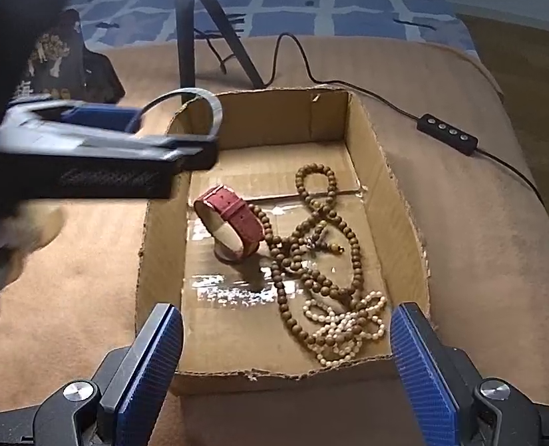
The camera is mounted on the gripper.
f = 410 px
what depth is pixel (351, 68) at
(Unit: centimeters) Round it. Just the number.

51

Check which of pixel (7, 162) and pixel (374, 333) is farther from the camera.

pixel (374, 333)

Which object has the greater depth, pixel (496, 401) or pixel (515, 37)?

pixel (515, 37)

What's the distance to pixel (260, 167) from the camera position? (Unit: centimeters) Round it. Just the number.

39

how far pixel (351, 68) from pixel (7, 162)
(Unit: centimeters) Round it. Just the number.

48

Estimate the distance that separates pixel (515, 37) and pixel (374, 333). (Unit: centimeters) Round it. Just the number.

159

